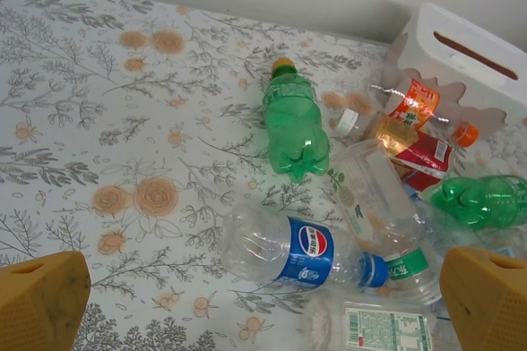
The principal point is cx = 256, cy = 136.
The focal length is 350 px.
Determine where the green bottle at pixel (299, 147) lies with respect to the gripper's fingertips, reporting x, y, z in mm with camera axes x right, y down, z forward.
(39, -24, 241)
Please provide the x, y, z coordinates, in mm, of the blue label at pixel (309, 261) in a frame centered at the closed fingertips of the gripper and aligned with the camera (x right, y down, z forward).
(41, 67, 191)
